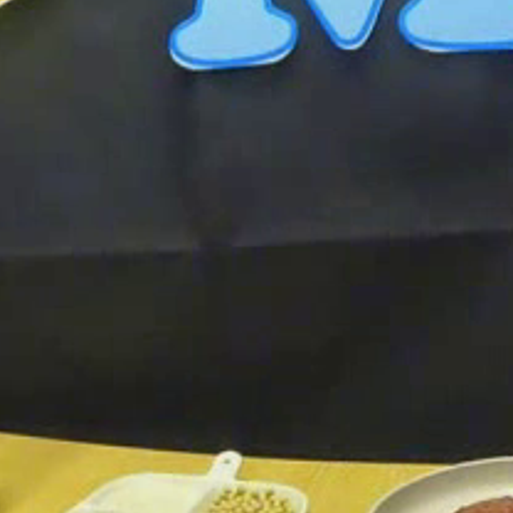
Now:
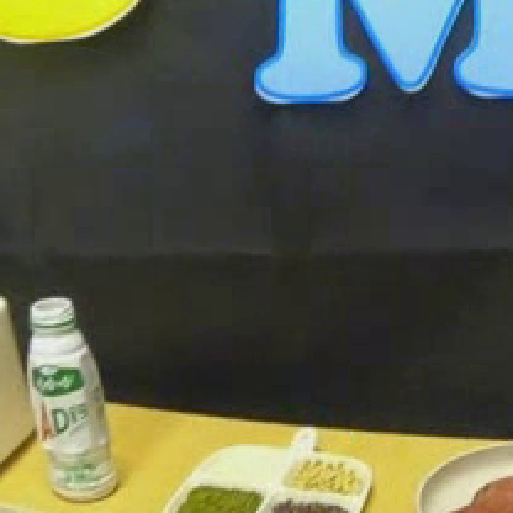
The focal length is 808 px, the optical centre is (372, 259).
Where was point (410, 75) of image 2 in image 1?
[348, 30]
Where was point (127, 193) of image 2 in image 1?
[28, 185]
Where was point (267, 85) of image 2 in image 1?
[184, 49]
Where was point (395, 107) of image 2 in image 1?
[332, 68]
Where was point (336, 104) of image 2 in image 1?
[264, 68]
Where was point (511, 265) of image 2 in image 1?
[478, 250]
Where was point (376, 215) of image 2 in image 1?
[312, 197]
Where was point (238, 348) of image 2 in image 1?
[155, 368]
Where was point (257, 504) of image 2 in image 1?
out of view
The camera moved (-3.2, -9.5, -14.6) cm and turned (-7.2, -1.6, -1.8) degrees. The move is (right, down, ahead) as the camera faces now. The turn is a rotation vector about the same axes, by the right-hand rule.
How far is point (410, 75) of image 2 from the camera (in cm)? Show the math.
In image 1: (348, 30)
Lens distortion: too large to triangulate
Depth by eye ≈ 77.1 cm
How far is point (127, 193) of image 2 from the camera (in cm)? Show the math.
In image 1: (28, 185)
Lens distortion: too large to triangulate
Depth by eye ≈ 84.1 cm
